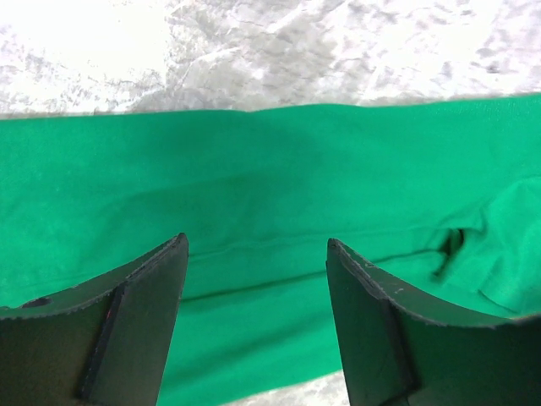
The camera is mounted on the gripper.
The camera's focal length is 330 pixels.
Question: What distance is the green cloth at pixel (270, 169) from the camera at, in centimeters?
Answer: 22.4

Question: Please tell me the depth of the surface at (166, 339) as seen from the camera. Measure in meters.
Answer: 0.123

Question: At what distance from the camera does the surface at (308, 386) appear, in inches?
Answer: 12.3

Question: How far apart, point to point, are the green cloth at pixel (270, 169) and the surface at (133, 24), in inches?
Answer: 4.5

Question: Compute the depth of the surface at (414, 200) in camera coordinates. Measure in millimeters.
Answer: 276

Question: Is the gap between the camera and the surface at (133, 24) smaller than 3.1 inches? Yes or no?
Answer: no

